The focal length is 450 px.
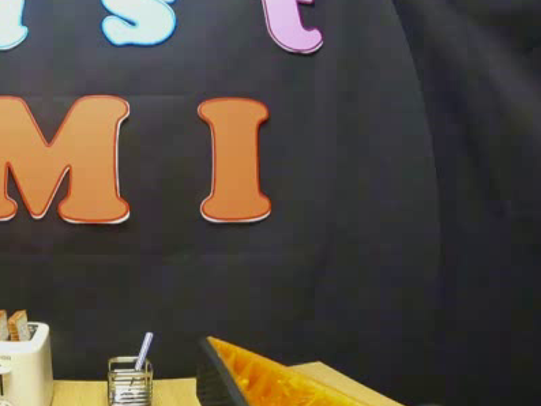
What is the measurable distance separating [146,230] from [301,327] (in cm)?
40.0

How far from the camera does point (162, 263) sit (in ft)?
2.724

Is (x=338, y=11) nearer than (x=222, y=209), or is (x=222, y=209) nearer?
(x=222, y=209)

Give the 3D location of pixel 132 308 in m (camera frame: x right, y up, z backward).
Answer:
(-0.249, -0.235, -0.805)

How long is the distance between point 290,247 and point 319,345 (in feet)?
0.833

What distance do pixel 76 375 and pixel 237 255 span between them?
0.415 meters

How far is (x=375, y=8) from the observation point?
107.1 cm

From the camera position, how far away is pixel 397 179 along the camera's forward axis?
0.996 m

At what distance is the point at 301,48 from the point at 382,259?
563 mm

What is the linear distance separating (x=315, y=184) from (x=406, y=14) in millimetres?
609

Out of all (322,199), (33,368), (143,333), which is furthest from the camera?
(322,199)

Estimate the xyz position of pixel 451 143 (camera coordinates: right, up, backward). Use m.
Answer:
(0.445, 0.139, -0.992)

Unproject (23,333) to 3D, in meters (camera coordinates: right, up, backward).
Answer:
(-0.367, -0.249, -0.601)

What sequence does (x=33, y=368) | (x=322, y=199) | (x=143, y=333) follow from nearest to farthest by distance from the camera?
(x=33, y=368) < (x=143, y=333) < (x=322, y=199)

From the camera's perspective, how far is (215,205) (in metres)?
0.874

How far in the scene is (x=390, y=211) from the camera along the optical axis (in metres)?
0.983

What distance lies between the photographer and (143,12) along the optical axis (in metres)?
0.896

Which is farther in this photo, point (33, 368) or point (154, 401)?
point (154, 401)

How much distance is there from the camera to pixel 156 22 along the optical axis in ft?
2.953

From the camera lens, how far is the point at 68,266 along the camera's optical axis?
0.776 metres

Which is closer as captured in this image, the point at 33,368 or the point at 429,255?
the point at 33,368

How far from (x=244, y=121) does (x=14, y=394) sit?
713 millimetres

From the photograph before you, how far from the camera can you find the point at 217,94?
0.907 metres
